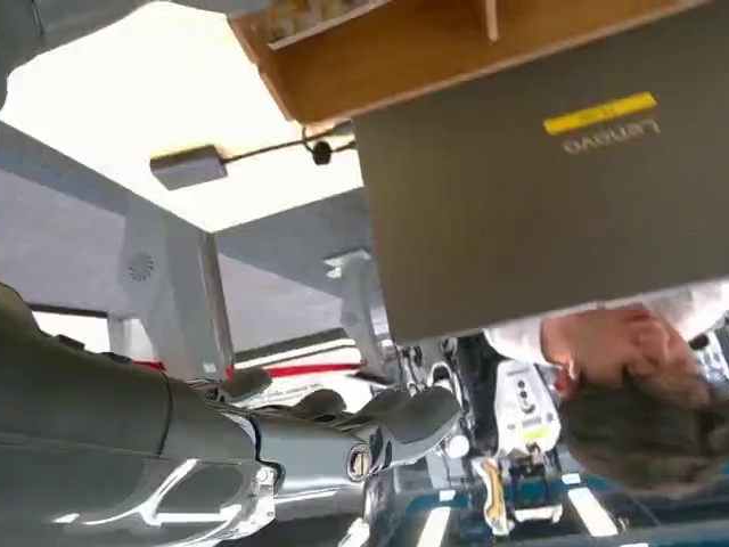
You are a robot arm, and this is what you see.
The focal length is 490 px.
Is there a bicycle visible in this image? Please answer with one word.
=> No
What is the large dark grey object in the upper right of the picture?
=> It is a Lenovo laptop, seen from the back of its lid.
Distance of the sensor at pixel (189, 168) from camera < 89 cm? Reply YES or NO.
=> YES.
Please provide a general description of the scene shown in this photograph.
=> The photograph shows an indoor workspace, seen upside down, with part of a dark robotic gripper in the foreground. A person with dark hair is partly hidden behind a laptop, and a white table surface and a wooden structure are visible in the upper part of the image. The background contains various pieces of equipment and bright ceiling lights.
